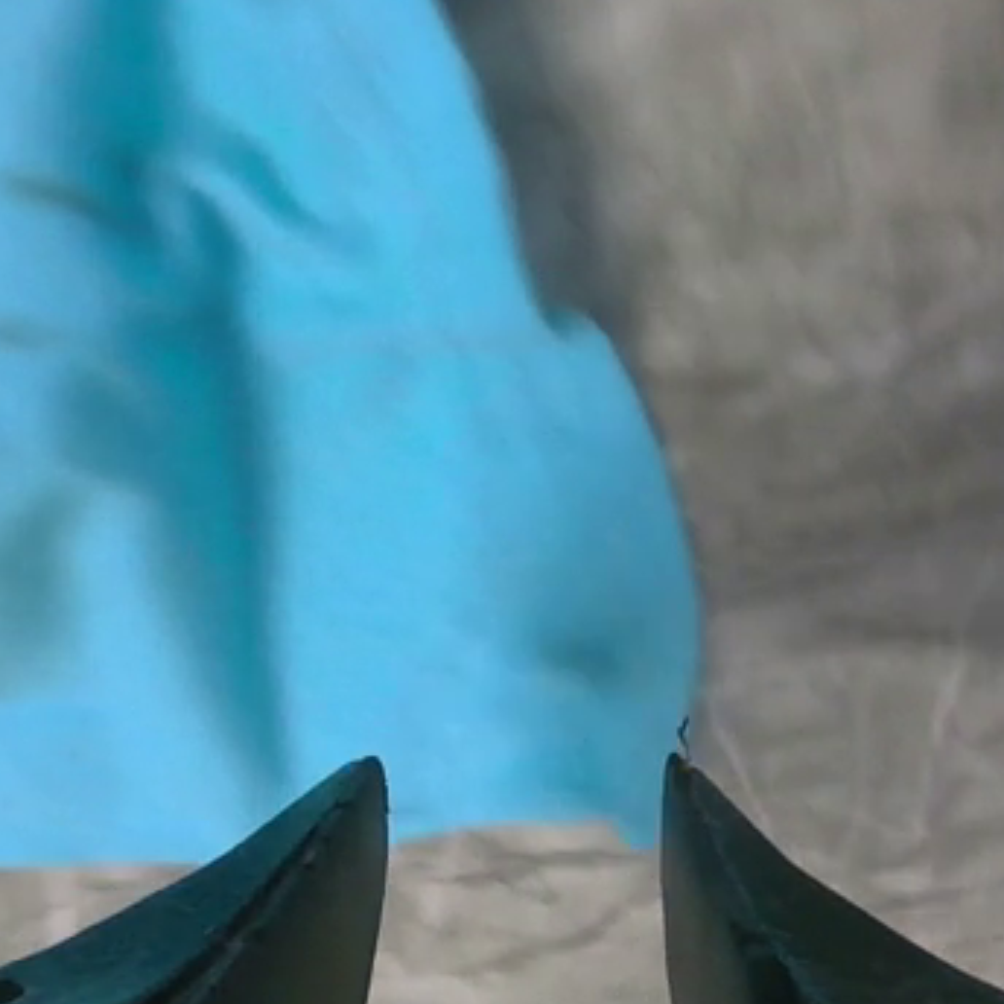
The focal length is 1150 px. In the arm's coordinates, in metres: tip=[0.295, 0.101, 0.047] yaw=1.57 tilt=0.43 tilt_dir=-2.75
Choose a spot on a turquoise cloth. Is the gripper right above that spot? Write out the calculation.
Turquoise cloth: at (112, 453)
Spot straight below the gripper: (567, 667)
Offset right in the picture ≈ -0.069 m
Offset up in the picture ≈ 0.032 m
Picture right, in the arm's axes = (cos(yaw), sin(yaw)) = (cos(1.57), sin(1.57)) = (0.001, 1.000)
Picture up, in the arm's axes = (-sin(yaw), cos(yaw)) = (-1.000, 0.001)
Move = offset right · picture right + offset up · picture up = -0.069 · (0.001, 1.000) + 0.032 · (-1.000, 0.001) = (-0.032, -0.069) m
Target = tip + move = (0.295, 0.101) + (-0.032, -0.069) = (0.263, 0.032) m
Distance to move = √((-0.032)² + (-0.069)²) = 0.076 m
Lined up (within 0.02 m)? 0.076 ≥ 0.02, so no
